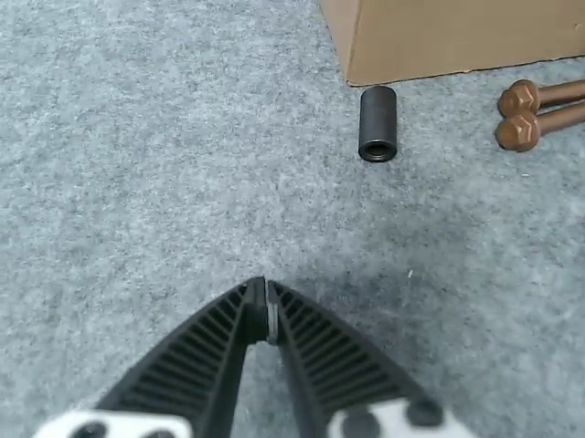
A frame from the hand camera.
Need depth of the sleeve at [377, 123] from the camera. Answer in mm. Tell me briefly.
It's about 197 millimetres away.
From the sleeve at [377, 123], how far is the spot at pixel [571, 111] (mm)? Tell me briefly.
The distance is about 99 millimetres.
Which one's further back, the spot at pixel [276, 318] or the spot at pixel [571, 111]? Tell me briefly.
the spot at pixel [571, 111]
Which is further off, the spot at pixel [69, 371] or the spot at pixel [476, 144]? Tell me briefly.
It would be the spot at pixel [476, 144].
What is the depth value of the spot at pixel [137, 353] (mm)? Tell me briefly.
Roughly 165 millimetres.
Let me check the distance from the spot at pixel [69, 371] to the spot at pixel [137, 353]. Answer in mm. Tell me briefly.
About 27 millimetres apart.
